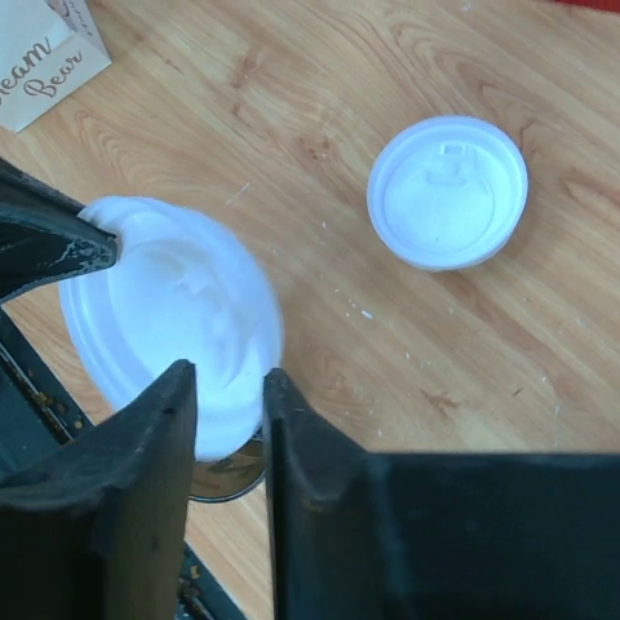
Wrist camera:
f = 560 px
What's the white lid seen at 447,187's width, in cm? Around 9.2cm.
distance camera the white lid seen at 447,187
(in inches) Around 13.4in.
